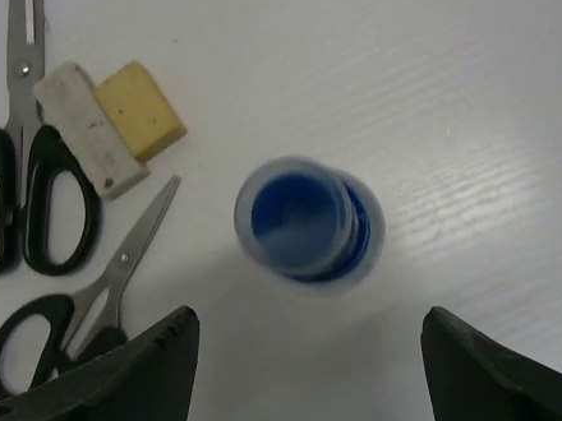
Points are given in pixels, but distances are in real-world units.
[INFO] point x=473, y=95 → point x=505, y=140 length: 2.2 cm
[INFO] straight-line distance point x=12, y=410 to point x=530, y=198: 17.9 cm
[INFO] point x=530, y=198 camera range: 18.7 cm
